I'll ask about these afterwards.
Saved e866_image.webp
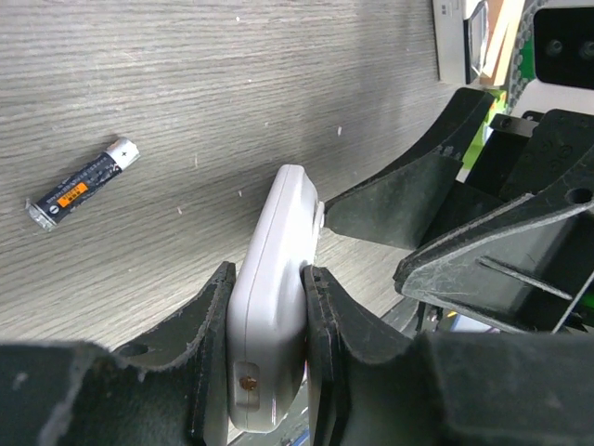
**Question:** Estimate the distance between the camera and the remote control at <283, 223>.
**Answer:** ~135 millimetres

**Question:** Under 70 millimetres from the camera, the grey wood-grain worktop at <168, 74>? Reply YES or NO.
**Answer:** NO

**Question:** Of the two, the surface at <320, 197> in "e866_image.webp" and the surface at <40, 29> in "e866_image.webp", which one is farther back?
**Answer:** the surface at <320, 197> in "e866_image.webp"

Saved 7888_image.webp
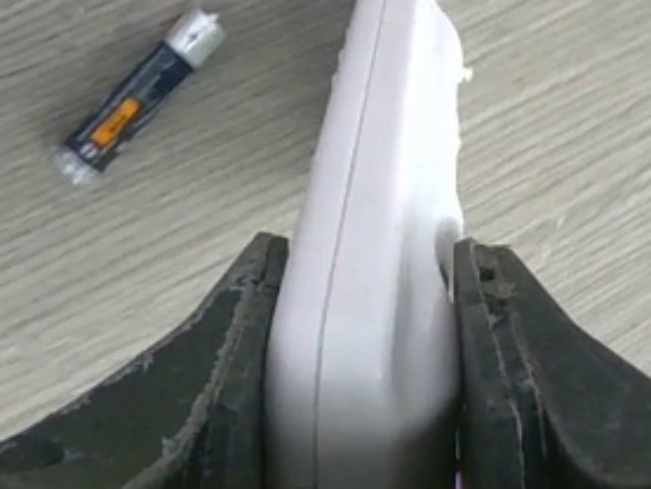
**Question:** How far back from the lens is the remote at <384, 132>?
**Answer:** ~136 millimetres

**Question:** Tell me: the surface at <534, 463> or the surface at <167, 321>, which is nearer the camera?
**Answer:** the surface at <534, 463>

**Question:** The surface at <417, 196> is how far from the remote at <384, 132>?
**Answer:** ~12 millimetres

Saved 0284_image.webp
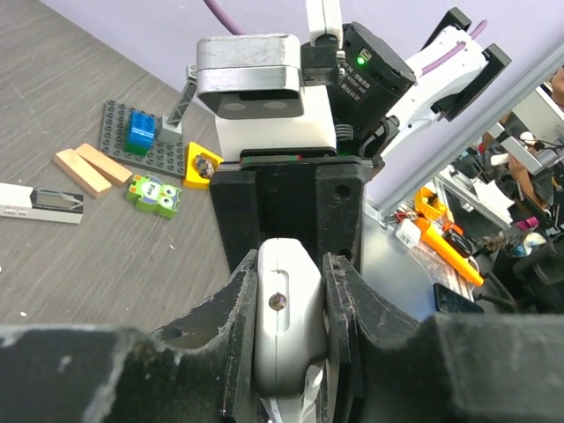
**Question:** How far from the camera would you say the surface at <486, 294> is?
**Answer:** ~2759 millimetres

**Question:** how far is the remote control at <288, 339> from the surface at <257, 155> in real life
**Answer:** ~116 millimetres

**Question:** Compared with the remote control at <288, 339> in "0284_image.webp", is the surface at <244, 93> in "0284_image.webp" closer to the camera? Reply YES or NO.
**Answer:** NO

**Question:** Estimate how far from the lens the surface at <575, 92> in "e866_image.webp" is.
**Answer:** ~214 millimetres

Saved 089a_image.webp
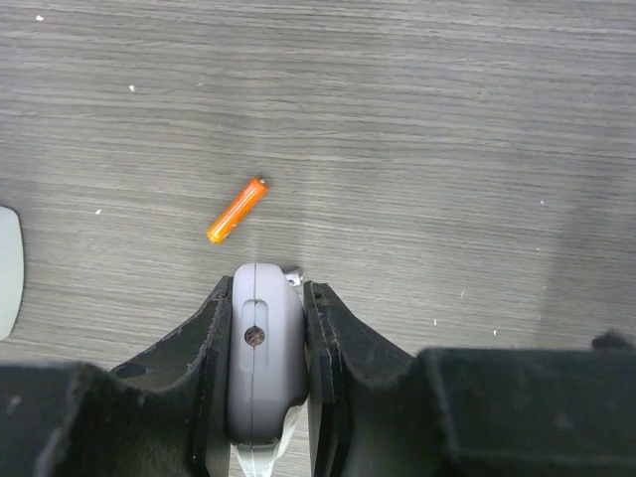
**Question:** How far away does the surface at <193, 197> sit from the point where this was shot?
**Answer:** ~233 millimetres

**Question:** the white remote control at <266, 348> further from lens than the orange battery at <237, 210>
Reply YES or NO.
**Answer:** NO

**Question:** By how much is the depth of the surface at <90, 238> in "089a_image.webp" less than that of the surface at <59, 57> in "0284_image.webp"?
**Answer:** 406 millimetres

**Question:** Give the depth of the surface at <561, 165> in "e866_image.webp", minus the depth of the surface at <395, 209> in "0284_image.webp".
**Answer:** -711 millimetres

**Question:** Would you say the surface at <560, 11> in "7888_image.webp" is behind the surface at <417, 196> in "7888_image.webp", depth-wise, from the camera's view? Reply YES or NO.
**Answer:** YES

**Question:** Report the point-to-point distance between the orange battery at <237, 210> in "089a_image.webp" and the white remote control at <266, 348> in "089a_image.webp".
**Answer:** ~130 millimetres

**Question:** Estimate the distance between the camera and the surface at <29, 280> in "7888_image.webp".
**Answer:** ~214 millimetres

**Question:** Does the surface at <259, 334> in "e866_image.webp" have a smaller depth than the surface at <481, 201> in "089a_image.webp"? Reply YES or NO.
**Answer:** YES

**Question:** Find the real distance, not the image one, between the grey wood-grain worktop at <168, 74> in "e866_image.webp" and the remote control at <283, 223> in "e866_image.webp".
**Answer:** ~75 millimetres

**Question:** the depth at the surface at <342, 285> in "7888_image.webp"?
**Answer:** ~112 millimetres

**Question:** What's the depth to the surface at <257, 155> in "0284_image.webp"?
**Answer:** ~198 millimetres

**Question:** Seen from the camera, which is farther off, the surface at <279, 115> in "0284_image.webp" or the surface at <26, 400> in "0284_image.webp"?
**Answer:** the surface at <279, 115> in "0284_image.webp"

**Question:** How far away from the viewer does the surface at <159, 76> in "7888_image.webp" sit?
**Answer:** ~200 millimetres

